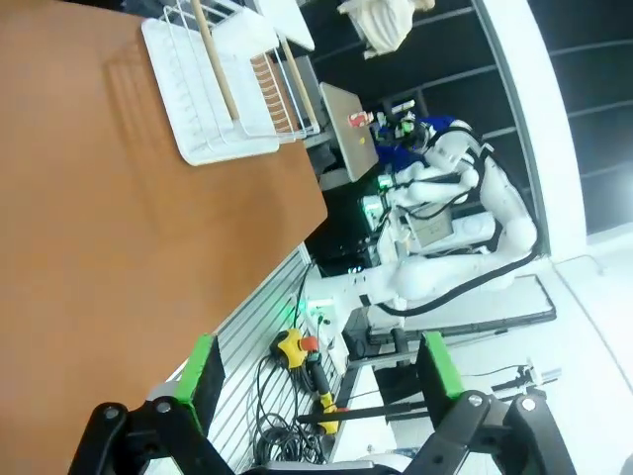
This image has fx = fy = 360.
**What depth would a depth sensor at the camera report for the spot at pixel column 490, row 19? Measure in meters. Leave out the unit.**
2.50

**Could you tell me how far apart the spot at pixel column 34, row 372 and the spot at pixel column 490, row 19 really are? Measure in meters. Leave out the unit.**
3.59

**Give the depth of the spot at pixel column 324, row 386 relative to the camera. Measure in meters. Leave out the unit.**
0.92

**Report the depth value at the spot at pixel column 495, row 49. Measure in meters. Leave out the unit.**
2.64

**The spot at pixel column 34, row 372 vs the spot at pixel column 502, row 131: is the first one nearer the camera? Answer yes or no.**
yes

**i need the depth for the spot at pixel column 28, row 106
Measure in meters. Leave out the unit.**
0.31

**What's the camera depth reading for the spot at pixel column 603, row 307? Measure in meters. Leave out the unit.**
2.13

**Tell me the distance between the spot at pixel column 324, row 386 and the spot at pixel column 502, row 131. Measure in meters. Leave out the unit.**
3.01

